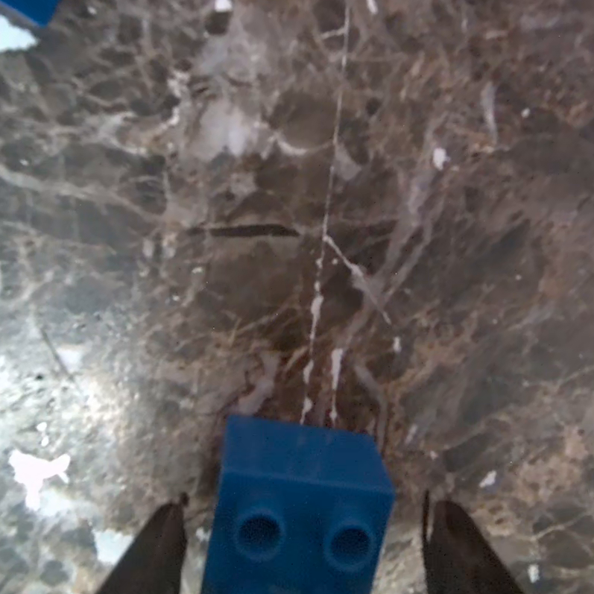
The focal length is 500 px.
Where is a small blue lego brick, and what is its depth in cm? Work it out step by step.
Position in the image: (307, 493)
Endpoints: (212, 524), (380, 551)
Size in the image = sqrt((380 - 212)^2 + (551 - 524)^2) = 170 px
Actual size: about 2.9 cm
Depth = focal length * actual size / size in the image = 500 * 2.9 / 170 = 8.5 cm
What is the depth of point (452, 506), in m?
0.091
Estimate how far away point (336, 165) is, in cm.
10.0
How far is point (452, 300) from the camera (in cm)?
10.7
